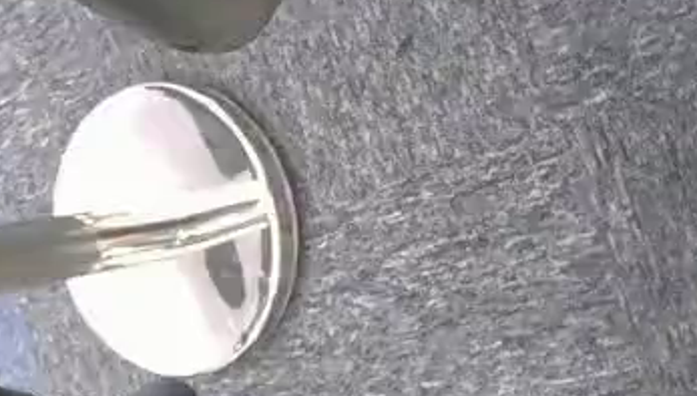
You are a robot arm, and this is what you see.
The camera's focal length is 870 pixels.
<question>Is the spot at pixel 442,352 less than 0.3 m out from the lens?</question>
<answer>No</answer>
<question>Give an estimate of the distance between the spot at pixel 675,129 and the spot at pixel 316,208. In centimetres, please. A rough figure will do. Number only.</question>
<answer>33</answer>
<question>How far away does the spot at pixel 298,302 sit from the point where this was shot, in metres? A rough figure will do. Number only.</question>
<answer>0.87</answer>
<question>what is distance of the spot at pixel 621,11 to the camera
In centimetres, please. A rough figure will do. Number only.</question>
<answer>68</answer>
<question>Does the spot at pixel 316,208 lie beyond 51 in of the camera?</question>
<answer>No</answer>
